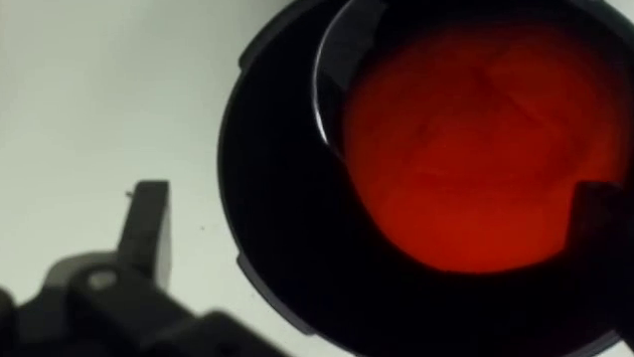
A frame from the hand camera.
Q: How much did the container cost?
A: The photo can't show what the container cost.
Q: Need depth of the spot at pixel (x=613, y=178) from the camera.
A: Approximately 18.9 centimetres
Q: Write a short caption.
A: A robot gripper reaches over a round black container with something bright red inside.
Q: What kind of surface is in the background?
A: A plain, pale surface
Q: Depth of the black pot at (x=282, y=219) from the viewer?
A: Approximately 22.1 centimetres
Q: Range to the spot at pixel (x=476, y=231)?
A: Approximately 19.8 centimetres
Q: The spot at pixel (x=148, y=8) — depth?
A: Approximately 26.6 centimetres
